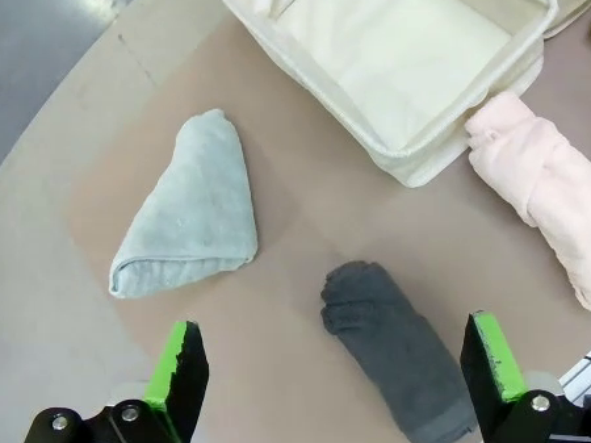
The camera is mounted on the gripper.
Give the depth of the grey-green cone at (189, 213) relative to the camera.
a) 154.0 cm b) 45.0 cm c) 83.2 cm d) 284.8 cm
b
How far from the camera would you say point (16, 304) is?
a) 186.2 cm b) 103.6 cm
a
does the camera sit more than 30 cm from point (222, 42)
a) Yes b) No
a
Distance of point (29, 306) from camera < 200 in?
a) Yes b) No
a
